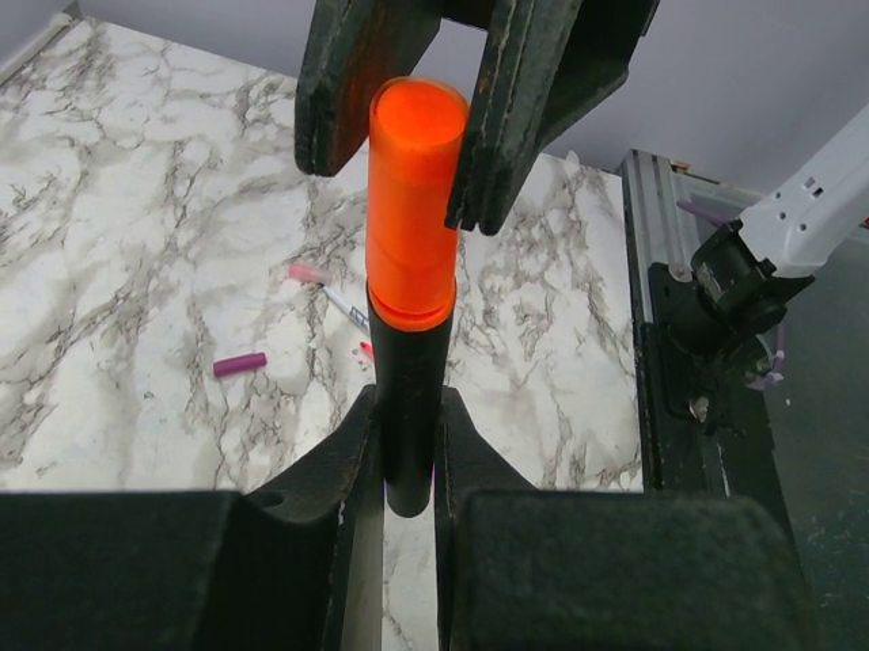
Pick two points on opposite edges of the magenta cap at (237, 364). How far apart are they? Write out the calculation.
Real span ≈ 4.2 cm
Edge pixels: (214, 370), (267, 358)
Apparent span = sqrt((267 - 214)^2 + (370 - 358)^2) = 54 px
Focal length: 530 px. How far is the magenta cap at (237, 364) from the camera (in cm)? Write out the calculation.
Depth = focal length * real span / apparent span = 530 * 4.2 / 54 = 41.2 cm
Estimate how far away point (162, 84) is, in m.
0.61
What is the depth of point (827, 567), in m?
0.46
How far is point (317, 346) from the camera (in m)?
0.47
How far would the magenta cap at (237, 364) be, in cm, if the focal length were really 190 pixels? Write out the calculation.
Depth = focal length * real span / apparent span = 190 * 4.2 / 54 = 14.8 cm
